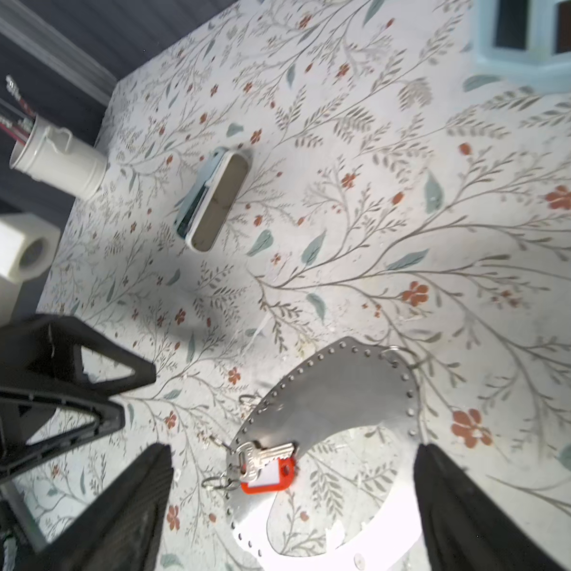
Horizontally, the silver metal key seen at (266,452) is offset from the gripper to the left.
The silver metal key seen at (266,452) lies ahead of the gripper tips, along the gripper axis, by 9.6cm.
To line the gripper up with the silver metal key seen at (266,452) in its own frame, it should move 1.8cm to the left and 12.7cm down.
